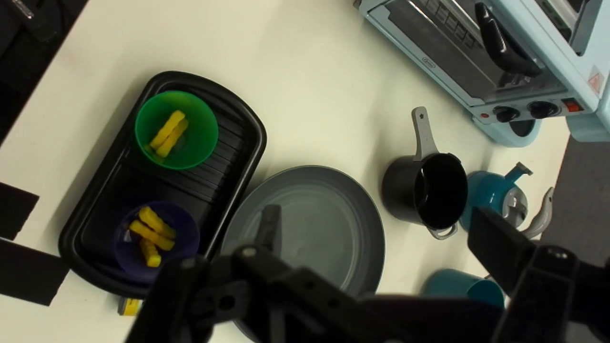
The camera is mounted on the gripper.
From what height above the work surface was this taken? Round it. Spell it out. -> Forty-five centimetres.
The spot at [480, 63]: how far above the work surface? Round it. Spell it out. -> Nine centimetres.
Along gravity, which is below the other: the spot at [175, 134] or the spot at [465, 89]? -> The spot at [175, 134].
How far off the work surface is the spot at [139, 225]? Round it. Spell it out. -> Two centimetres.
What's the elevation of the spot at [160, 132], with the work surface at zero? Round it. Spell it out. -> Three centimetres.
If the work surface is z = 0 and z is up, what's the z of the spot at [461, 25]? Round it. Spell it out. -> Ten centimetres.
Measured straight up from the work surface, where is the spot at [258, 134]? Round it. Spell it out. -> Three centimetres.
